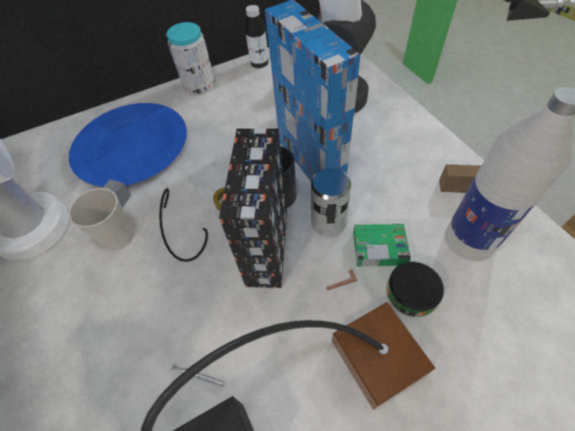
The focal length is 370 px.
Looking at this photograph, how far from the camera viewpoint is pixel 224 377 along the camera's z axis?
1.815 ft

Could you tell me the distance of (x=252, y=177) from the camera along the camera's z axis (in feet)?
1.601

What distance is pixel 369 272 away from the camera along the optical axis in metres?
0.635

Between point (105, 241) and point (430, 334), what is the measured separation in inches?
22.46

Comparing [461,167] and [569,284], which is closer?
[569,284]

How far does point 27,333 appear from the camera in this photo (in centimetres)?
61.0

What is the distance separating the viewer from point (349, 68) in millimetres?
512

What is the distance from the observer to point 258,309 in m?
0.610

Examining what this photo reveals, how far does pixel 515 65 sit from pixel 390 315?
2459 mm

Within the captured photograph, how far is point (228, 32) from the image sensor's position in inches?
40.65

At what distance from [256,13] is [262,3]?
0.563 ft

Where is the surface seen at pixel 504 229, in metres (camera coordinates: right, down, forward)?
(0.324, 0.021, 0.549)

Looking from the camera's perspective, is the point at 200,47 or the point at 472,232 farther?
the point at 200,47

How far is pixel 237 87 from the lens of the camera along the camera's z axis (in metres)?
0.945

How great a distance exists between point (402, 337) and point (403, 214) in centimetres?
25.3

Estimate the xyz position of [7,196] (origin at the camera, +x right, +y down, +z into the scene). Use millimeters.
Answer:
(-472, -33, 620)

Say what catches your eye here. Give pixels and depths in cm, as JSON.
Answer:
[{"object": "plate", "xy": [128, 144], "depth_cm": 84.5}, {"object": "jar", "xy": [190, 57], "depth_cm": 85.1}, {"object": "box", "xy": [457, 178], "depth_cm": 68.4}, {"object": "can", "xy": [330, 201], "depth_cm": 58.5}]

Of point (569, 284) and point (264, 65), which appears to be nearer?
point (569, 284)
